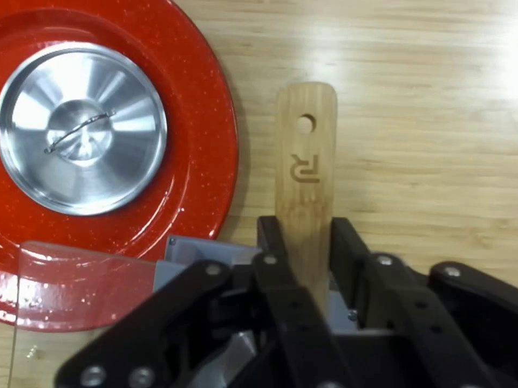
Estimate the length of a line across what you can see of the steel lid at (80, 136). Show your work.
Real size ~ 12.2 cm
Endpoints: (80, 42), (80, 215)
Apparent size = 215 - 42 = 173 px
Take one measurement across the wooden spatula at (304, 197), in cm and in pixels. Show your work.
Real size ~ 2.3 cm
Endpoints: (275, 196), (332, 198)
Apparent size = sqrt((332 - 275)**2 + (198 - 196)**2) = 57 px
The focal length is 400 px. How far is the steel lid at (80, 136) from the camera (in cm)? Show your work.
Distance from the camera = focal length * real size / apparent size = 400 * 12.2 / 173 = 28.2 cm
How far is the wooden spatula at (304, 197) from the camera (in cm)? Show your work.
Distance from the camera = focal length * real size / apparent size = 400 * 2.3 / 57 = 16.1 cm
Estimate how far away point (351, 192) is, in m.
0.29
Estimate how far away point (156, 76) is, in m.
0.28
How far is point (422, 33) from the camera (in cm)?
28.3
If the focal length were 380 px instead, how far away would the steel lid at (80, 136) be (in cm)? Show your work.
Distance from the camera = focal length * real size / apparent size = 380 * 12.2 / 173 = 26.8 cm
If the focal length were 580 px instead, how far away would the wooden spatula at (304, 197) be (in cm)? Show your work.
Distance from the camera = focal length * real size / apparent size = 580 * 2.3 / 57 = 23.4 cm
